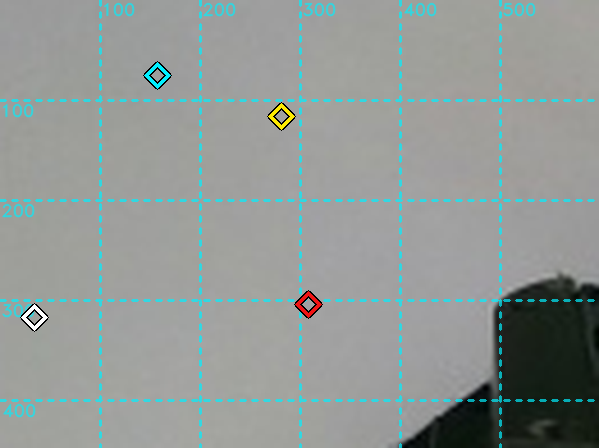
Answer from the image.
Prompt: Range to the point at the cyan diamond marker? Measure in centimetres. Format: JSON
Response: {"value_cm": 35.0}

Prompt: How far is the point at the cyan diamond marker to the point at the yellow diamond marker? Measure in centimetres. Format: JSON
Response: {"value_cm": 5.5}

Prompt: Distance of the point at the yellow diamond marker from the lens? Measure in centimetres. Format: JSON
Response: {"value_cm": 31.7}

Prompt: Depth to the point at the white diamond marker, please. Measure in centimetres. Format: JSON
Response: {"value_cm": 29.5}

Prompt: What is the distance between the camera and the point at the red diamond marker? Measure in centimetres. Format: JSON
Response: {"value_cm": 26.5}

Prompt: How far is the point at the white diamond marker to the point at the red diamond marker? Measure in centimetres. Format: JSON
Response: {"value_cm": 8.1}

